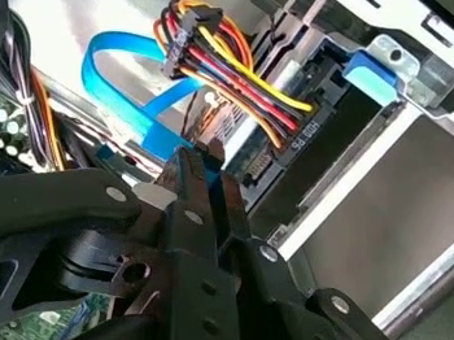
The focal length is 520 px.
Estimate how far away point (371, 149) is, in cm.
17.0
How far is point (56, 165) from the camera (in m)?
0.276
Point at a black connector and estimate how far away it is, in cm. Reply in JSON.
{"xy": [199, 17], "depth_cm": 15.8}
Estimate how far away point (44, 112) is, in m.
0.262
